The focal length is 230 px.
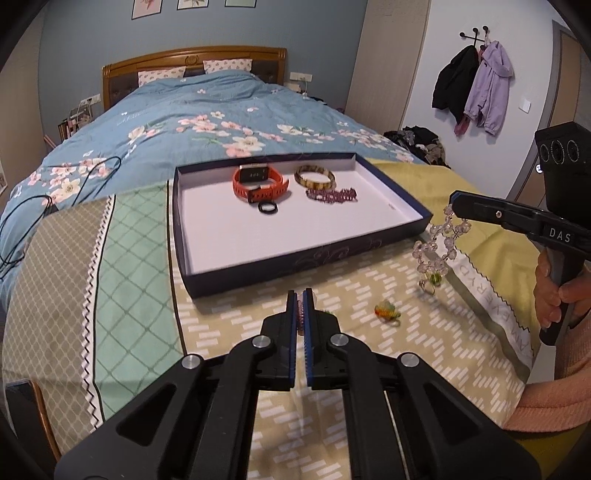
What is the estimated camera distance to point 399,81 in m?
1.623

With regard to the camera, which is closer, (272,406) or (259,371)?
(259,371)

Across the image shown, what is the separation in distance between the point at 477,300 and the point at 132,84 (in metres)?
2.432

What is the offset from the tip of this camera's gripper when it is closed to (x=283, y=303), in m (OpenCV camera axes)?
(-0.012, 0.019, 0.052)

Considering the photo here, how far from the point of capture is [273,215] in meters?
0.261

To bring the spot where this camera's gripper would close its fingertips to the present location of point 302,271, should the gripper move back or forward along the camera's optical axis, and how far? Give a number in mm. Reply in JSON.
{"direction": "forward", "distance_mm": 79}

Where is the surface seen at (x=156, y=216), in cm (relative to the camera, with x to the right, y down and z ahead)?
(-16.7, -2.5, 23.1)

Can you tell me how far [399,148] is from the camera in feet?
2.887

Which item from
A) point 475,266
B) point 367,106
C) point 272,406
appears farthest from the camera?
point 367,106

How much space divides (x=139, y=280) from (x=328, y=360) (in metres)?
0.183

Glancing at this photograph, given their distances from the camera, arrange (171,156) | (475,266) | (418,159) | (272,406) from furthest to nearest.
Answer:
1. (418,159)
2. (171,156)
3. (475,266)
4. (272,406)

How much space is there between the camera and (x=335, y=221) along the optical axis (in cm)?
27.0

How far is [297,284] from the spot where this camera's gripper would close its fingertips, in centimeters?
6.8

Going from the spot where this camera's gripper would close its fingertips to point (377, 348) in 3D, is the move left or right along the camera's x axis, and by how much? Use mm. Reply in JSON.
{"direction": "right", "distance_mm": 64}

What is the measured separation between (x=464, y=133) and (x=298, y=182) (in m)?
1.716

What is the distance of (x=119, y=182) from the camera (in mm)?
370

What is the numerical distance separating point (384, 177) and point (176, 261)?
31.3 centimetres

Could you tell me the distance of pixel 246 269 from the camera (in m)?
0.171

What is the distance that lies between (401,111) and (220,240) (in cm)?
219.4

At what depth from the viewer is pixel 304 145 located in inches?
26.12

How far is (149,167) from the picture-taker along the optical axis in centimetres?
40.6

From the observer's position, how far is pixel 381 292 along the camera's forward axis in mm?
203

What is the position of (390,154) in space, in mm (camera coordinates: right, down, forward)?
(353, -320, 782)

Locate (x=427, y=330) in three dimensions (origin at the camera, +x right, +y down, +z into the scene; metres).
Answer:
(0.121, 0.087, 0.175)

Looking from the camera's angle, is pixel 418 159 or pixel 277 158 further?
pixel 418 159

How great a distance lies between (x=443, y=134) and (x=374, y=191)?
1.690 meters

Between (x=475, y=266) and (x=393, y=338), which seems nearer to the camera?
(x=393, y=338)
